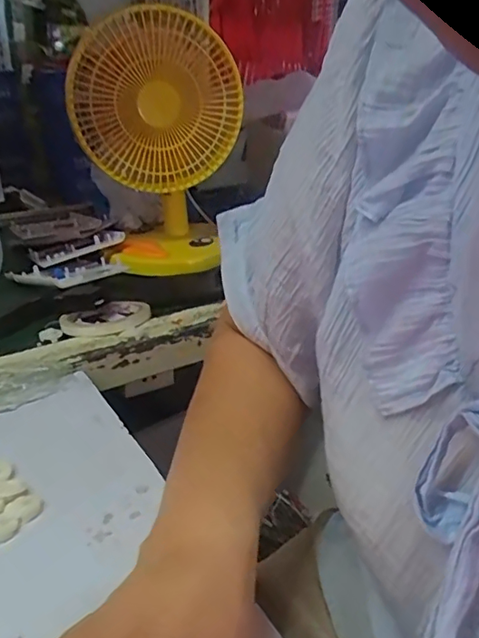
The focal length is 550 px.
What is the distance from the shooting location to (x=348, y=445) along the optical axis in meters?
0.274

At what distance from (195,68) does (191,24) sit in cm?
4.8

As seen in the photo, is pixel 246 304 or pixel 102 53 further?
pixel 102 53

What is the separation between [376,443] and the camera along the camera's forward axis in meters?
0.254

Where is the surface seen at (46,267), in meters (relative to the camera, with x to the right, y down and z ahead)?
(-0.253, -0.067, 0.732)

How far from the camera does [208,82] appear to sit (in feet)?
2.298

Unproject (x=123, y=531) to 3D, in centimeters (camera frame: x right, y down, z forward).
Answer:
(-7.8, 14.4, 37.4)

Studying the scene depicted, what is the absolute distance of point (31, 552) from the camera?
0.353 metres

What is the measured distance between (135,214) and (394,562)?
0.742 metres

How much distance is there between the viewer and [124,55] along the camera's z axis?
66.2cm

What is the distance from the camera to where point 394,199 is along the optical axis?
0.233 meters

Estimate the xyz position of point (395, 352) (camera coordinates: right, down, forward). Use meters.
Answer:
(0.069, 0.015, 0.244)

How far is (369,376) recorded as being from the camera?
254 millimetres

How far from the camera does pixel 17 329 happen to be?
0.625m

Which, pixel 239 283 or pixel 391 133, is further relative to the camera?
pixel 239 283

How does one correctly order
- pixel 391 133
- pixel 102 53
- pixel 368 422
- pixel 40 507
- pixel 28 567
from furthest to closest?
pixel 102 53 → pixel 40 507 → pixel 28 567 → pixel 368 422 → pixel 391 133

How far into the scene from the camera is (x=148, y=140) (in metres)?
0.707

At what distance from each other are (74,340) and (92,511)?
0.234 meters

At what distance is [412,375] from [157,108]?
567 mm

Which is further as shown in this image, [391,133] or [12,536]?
[12,536]

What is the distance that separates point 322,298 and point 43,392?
0.327m

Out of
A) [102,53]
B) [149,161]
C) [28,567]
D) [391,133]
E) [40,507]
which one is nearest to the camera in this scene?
[391,133]

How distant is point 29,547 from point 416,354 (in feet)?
0.907
